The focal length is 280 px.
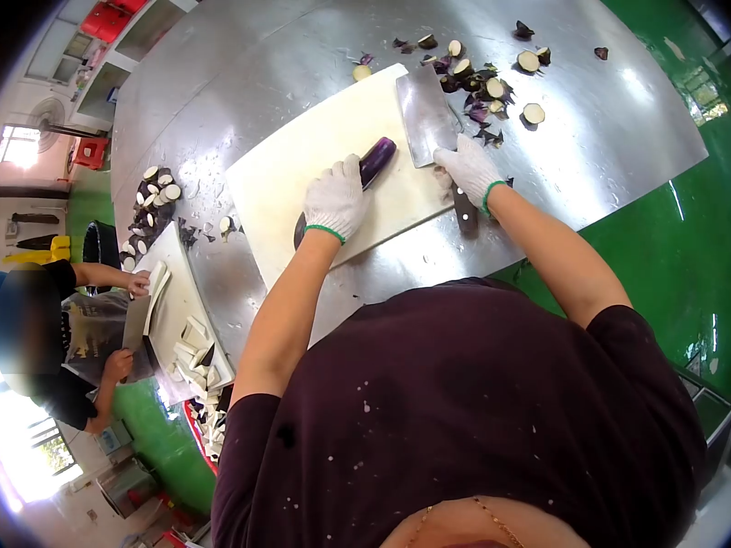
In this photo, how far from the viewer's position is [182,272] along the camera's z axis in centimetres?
61.1

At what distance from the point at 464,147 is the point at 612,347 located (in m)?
0.33

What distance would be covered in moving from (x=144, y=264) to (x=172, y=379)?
345mm

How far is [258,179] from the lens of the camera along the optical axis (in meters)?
0.52

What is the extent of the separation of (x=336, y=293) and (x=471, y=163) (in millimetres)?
316

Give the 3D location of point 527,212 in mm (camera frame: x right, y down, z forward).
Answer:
(201, -79, 302)

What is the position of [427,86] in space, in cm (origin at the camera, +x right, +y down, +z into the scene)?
(10.3, -33.5, 40.9)

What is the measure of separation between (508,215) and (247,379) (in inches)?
14.42

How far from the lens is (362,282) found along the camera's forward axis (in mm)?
495

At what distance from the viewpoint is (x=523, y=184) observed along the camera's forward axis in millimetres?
410

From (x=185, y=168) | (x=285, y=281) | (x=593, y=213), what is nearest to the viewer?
(x=285, y=281)

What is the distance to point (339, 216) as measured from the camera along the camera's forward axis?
0.38 meters

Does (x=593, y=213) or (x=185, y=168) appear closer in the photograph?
(x=593, y=213)

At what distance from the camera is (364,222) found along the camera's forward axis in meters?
0.47

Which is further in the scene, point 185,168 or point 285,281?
point 185,168

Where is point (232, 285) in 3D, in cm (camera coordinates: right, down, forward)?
(-29.4, 2.3, 56.9)

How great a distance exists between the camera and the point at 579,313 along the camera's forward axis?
0.765 ft

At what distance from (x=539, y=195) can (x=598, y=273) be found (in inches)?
8.98

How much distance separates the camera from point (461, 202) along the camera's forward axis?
393mm

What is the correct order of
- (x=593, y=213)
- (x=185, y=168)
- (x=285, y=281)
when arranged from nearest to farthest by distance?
(x=285, y=281), (x=593, y=213), (x=185, y=168)

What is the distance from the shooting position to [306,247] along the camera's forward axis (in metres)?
0.36

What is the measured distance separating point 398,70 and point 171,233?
66.4 centimetres
